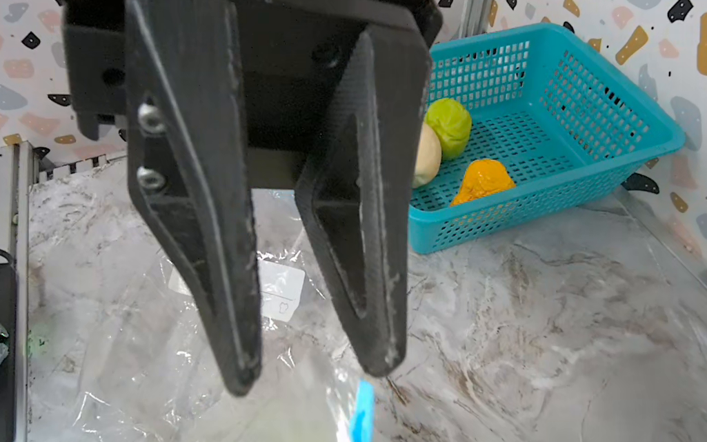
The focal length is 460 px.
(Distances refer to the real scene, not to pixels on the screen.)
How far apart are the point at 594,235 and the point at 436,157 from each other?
0.696 ft

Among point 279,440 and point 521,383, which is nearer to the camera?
point 279,440

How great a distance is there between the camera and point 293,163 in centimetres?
15.7

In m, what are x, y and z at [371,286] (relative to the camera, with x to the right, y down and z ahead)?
(0.004, 0.015, 0.111)

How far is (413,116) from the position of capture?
120mm

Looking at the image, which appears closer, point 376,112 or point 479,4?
point 376,112

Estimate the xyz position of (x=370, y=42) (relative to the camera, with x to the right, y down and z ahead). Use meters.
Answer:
(0.004, -0.042, 0.119)

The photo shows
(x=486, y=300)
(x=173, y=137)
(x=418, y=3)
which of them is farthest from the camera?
(x=486, y=300)

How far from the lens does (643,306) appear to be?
500 millimetres

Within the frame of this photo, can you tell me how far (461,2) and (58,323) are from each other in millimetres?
727

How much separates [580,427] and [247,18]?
17.70 inches

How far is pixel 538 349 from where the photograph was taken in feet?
1.538

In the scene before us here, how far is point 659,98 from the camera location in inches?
21.90

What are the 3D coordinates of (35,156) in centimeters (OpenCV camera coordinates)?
(-44.7, -8.3, 66.1)

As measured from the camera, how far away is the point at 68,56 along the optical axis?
0.418ft

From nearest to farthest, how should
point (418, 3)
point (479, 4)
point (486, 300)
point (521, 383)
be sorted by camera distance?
point (418, 3), point (521, 383), point (486, 300), point (479, 4)

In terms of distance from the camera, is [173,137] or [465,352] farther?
[465,352]

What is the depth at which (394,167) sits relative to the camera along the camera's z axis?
4.49 inches

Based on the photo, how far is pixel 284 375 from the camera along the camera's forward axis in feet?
1.483

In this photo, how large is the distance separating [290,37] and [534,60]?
0.642m

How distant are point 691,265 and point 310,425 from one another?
18.80 inches

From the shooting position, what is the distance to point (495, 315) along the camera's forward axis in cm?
49.4

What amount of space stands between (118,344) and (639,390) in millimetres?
520
